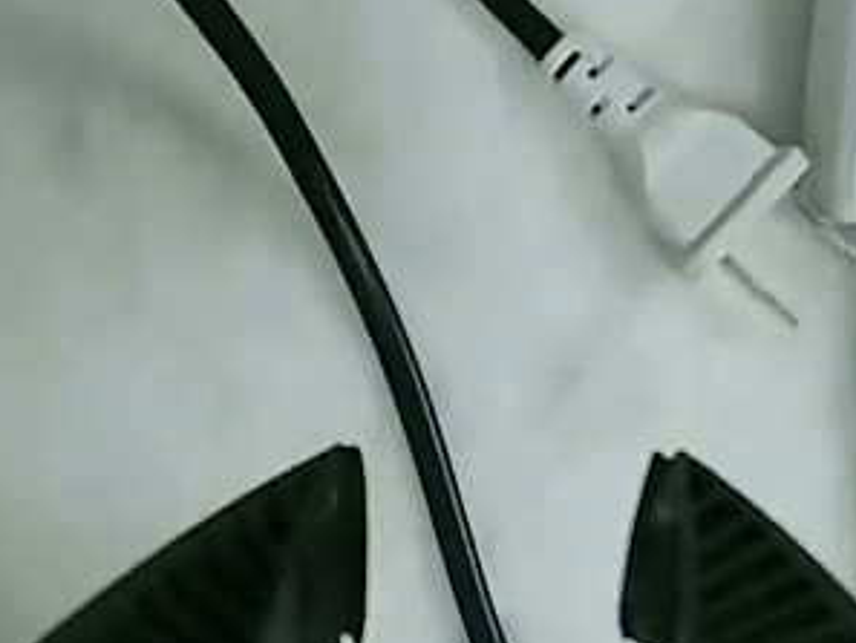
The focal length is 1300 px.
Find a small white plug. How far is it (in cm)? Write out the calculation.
Location: (701, 171)
Endpoints: (652, 226), (710, 107)
Size in the image = √((710 - 652)² + (226 - 107)²) = 132 px
Real size ≈ 2.0 cm
Depth = focal length × real size / size in the image = 1300 × 2.0 / 132 = 19.7 cm
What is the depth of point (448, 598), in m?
0.208
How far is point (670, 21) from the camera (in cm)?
20.8
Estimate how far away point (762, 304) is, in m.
0.210
